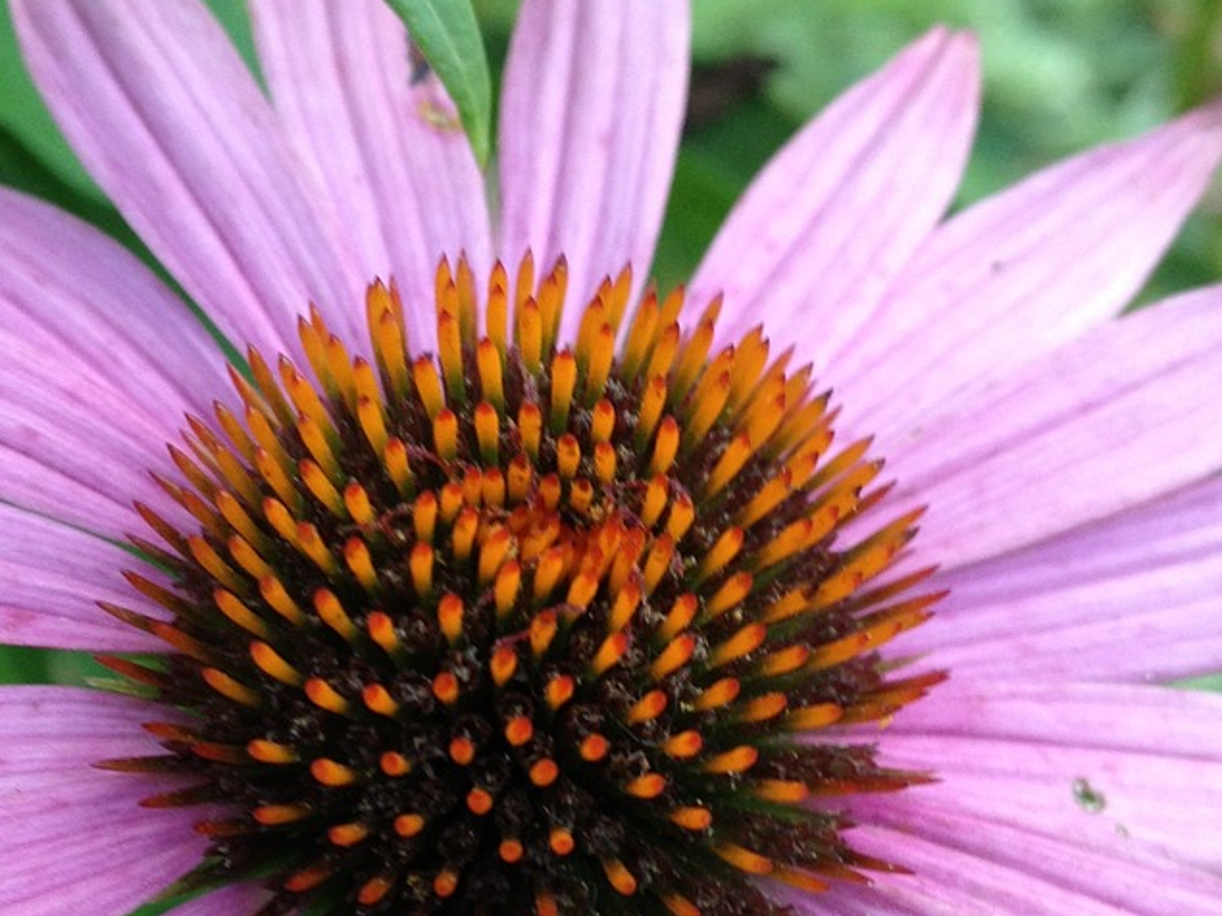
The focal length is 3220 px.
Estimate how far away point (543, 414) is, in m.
0.158
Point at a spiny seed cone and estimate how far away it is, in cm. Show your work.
Pixel: (526, 643)
Edge pixels: (135, 584), (903, 703)
Span in pixels = √((903 − 135)² + (703 − 584)²) = 777 px
Physical span ≈ 3.6 cm
Depth = focal length × physical span / span in pixels = 3220 × 3.6 / 777 = 14.9 cm
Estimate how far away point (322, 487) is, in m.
0.151
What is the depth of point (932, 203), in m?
0.170
